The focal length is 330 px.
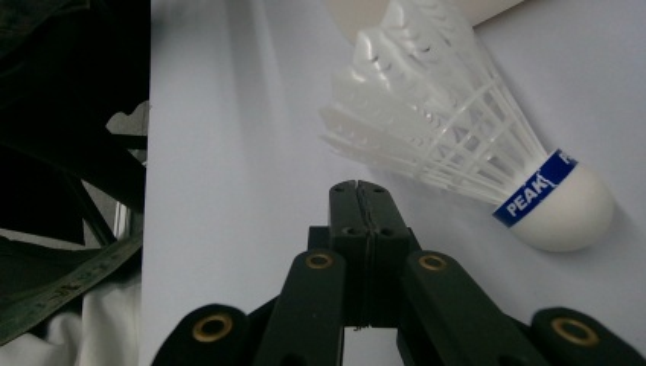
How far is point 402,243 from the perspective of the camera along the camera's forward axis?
7.4cm

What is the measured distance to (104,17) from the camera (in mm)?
291

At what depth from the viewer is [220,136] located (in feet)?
0.640

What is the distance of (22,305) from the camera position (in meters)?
0.300

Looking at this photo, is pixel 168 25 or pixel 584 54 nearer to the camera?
pixel 584 54

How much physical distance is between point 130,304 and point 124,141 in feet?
3.715

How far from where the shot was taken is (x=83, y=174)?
38.2 cm

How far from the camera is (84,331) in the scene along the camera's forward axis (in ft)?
0.833

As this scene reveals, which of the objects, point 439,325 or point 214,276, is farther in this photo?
point 214,276

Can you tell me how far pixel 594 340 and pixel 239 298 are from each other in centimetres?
12.2

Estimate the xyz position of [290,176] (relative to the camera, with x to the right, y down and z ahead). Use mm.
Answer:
(-15, -3, 159)

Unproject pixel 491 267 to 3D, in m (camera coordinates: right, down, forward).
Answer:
(0.054, 0.027, 0.106)

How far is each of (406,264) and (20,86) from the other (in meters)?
0.300

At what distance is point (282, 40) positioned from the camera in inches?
8.30

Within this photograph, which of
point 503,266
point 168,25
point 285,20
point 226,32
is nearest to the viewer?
point 503,266

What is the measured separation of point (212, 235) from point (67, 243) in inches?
49.02

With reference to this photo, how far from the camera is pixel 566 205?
0.298 ft

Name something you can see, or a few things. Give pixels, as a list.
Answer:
- shuttlecock (465,144)
